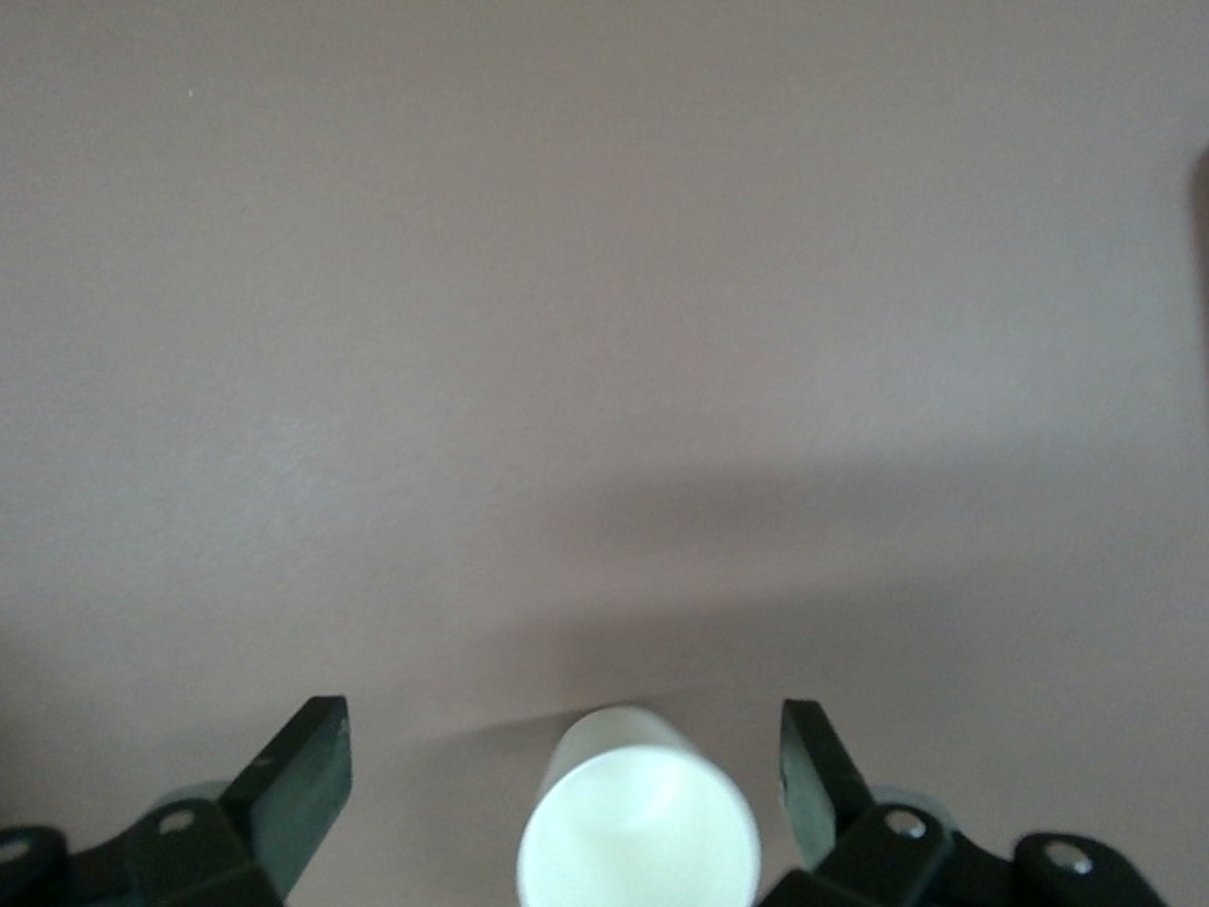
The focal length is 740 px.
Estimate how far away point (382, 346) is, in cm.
31.6
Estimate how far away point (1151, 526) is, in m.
0.35
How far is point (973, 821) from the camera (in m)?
0.33
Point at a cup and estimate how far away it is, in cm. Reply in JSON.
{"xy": [639, 826], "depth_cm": 31.3}
